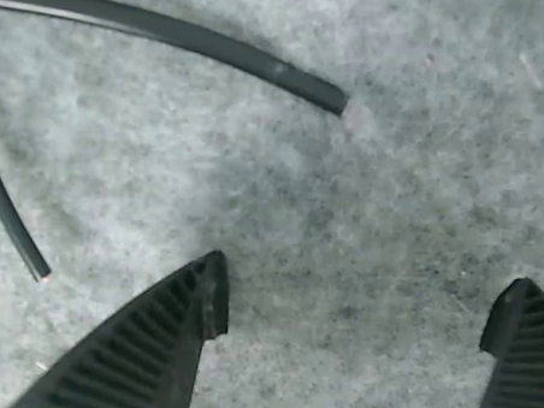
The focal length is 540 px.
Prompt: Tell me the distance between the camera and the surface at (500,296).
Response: Approximately 12.3 cm.

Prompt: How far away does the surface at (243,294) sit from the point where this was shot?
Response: Approximately 12.3 cm.

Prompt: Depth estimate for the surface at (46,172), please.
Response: Approximately 11.5 cm.

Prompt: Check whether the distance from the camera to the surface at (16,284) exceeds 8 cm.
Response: Yes.

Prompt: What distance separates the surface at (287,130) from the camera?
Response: Approximately 11.4 cm.

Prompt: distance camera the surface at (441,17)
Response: Approximately 11.0 cm.

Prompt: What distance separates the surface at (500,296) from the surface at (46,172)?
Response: Approximately 10.3 cm.

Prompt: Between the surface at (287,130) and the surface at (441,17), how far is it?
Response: Approximately 3.9 cm.

